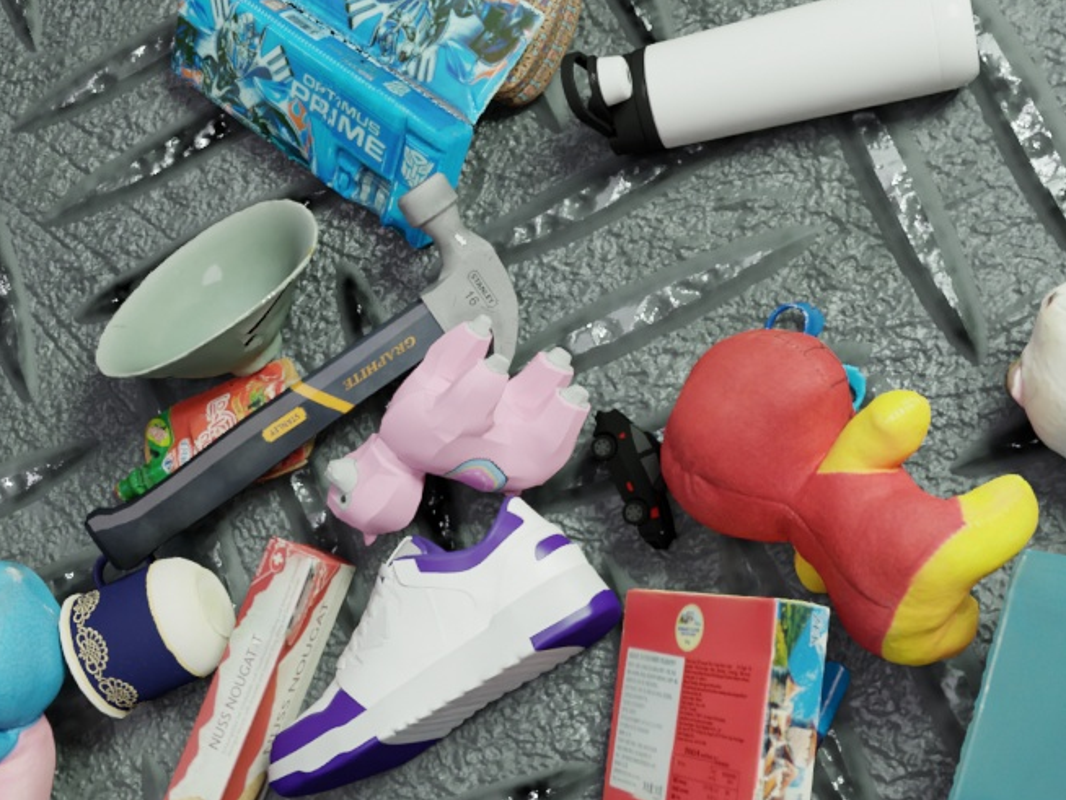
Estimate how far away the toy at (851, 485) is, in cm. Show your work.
Endpoints: (681, 388), (979, 618)
Real size ≈ 20.6 cm
Size in the image = sqrt((979 - 681)^2 + (618 - 388)^2) = 376 px
Focal length ≈ 1500 px
Distance = focal length * real size / size in the image = 1500 * 20.6 / 376 = 82.2 cm
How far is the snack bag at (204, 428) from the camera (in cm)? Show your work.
Endpoints: (117, 485), (311, 450)
Real size ≈ 13.3 cm
Size in the image = sqrt((311 - 117)^2 + (485 - 450)^2) = 197 px
Distance = focal length * real size / size in the image = 1500 * 13.3 / 197 = 101.3 cm
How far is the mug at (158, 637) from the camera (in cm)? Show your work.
Endpoints: (68, 670), (229, 593)
Real size ≈ 11.6 cm
Size in the image = sqrt((229 - 68)^2 + (670 - 593)^2) = 178 px
Distance = focal length * real size / size in the image = 1500 * 11.6 / 178 = 97.8 cm
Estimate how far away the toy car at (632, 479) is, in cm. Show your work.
Endpoints: (597, 412), (670, 546)
Real size ≈ 9.2 cm
Size in the image = sqrt((670 - 597)^2 + (546 - 412)^2) = 153 px
Distance = focal length * real size / size in the image = 1500 * 9.2 / 153 = 90.2 cm
